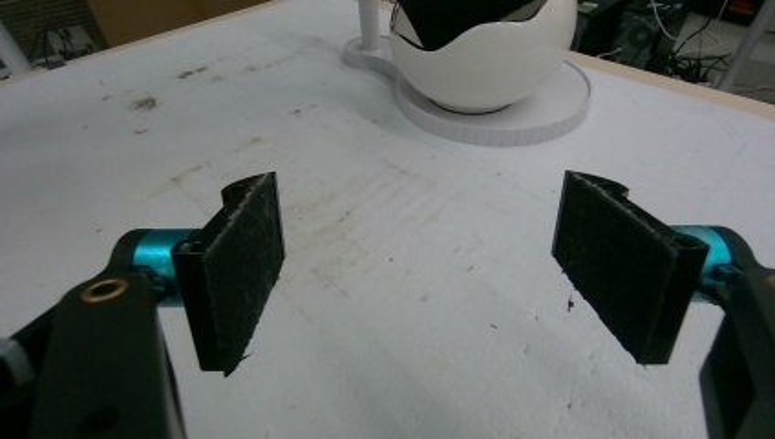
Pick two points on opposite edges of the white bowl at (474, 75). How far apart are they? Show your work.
Actual size ≈ 12.0 cm
Edges: (396, 62), (566, 54)
Size in pixels = √((566 − 396)² + (62 − 54)²) = 170 px
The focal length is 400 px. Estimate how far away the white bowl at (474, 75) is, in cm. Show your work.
Depth = focal length × actual size / size in pixels = 400 × 12.0 / 170 = 28.2 cm
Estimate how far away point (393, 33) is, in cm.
29.1
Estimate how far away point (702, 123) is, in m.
0.309
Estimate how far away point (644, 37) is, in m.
1.394
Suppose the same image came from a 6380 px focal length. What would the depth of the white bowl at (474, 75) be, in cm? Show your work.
Depth = focal length × actual size / size in pixels = 6380 × 12.0 / 170 = 450.4 cm
